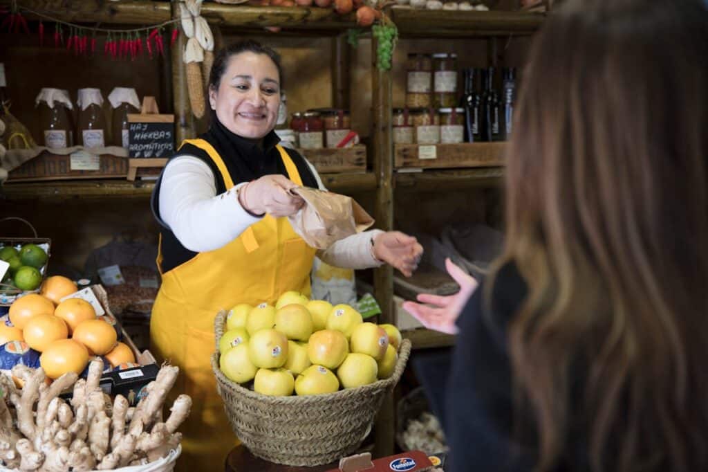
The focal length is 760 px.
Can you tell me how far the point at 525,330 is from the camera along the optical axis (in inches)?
27.4

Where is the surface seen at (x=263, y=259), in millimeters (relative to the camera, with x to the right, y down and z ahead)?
(-243, 64, 2029)

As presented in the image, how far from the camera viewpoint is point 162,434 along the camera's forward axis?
1353 mm

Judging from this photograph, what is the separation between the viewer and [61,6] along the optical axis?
2.37 meters

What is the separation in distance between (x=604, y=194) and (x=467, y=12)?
2401mm

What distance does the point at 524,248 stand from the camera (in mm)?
726

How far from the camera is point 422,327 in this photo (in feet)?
10.1

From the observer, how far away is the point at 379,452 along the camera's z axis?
310 centimetres

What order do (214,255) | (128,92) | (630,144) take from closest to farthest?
(630,144), (214,255), (128,92)

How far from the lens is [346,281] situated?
281cm

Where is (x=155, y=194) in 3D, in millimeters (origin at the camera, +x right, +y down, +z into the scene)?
(-489, -103, 1867)

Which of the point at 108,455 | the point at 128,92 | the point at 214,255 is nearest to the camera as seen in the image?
the point at 108,455

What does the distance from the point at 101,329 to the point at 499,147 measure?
1.87 meters

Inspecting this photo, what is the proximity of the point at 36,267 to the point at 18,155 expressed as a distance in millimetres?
619

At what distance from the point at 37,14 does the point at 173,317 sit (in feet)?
3.54

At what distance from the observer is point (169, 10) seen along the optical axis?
2.50 m

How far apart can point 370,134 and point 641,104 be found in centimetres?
248

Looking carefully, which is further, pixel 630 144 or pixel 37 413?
pixel 37 413

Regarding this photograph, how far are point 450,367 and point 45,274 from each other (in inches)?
57.1

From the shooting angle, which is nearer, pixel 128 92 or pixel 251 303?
pixel 251 303

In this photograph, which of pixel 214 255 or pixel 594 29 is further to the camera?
pixel 214 255

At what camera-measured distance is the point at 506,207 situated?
760mm

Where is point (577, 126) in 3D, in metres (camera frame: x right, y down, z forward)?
(0.20, -0.10, 0.68)
